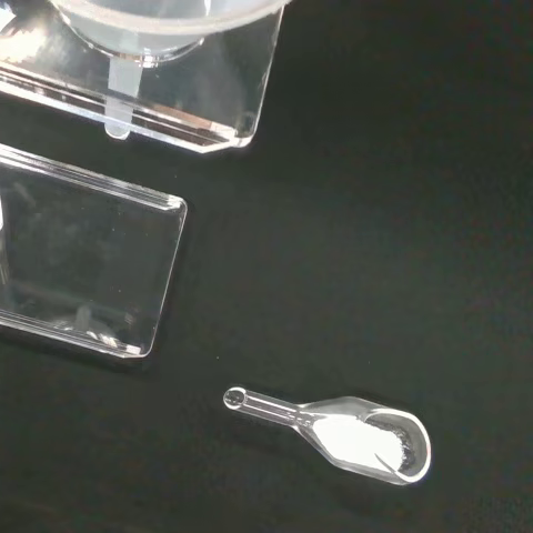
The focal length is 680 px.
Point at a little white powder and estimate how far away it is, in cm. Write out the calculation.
Pixel: (353, 441)
Opposite edges: (314, 430), (403, 452)
Span in pixels = sqrt((403 - 314)**2 + (452 - 430)**2) = 92 px
Real span ~ 4.7 cm
Depth = focal length * real span / span in pixels = 680 * 4.7 / 92 = 34.7 cm
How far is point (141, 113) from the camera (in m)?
0.186
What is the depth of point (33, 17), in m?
0.186
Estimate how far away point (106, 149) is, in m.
0.389
